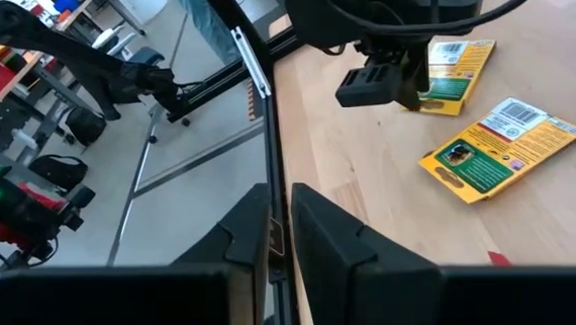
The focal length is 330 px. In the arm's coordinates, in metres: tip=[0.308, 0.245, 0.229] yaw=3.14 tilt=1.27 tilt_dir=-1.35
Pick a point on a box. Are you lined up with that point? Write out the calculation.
Box: pixel (503, 145)
Going straight down, the gripper lands: below the picture
Gap right in the picture ≈ 0.112 m
Gap up in the picture ≈ 0.158 m
Picture right, in the arm's axes = (cos(yaw), sin(yaw)) = (cos(3.14), sin(3.14)) = (-1.000, 0.002)
Picture up, in the arm's axes = (-sin(yaw), cos(yaw)) = (-0.002, -1.000)
Move = gap right × picture right + gap up × picture up = 0.112 × (-1.000, 0.002) + 0.158 × (-0.002, -1.000) = (-0.112, -0.158) m
New position = tip + move = (0.308, 0.245) + (-0.112, -0.158) = (0.196, 0.087) m
Length of the move = √((-0.112)² + (-0.158)²) = 0.194 m
Lined up (within 0.02 m)? 0.194 ≥ 0.02, so no
